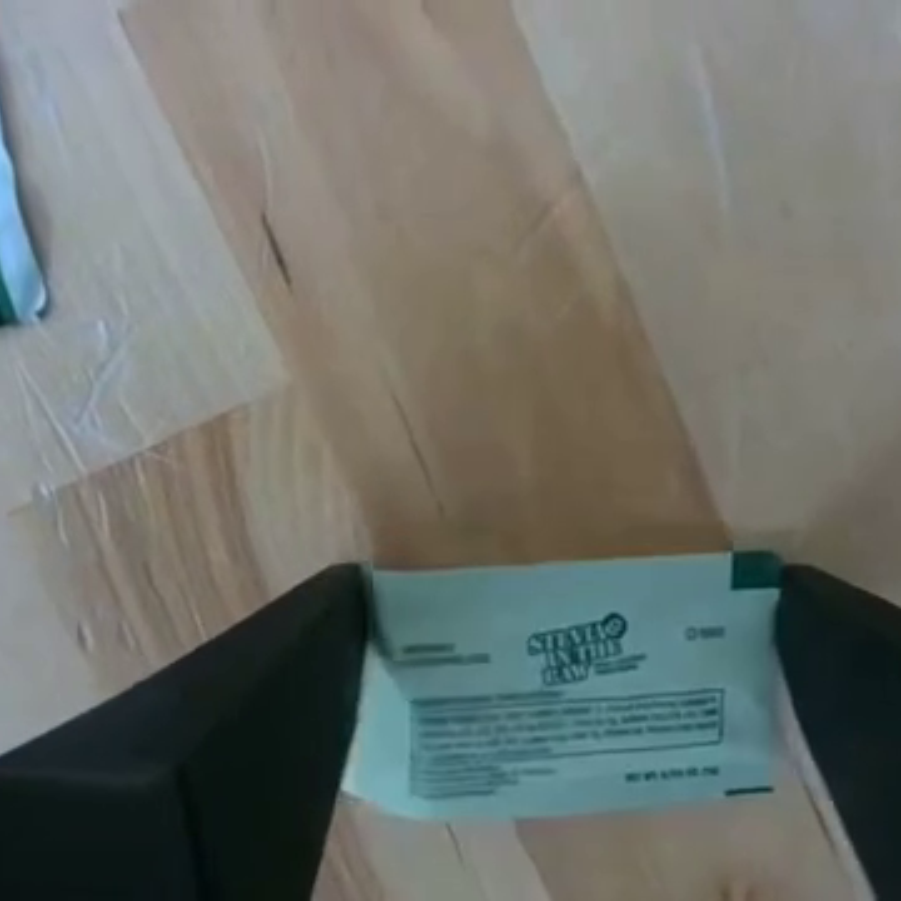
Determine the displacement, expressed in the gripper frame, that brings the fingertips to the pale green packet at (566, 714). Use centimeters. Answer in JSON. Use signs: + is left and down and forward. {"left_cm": 0, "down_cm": 0, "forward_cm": -2}
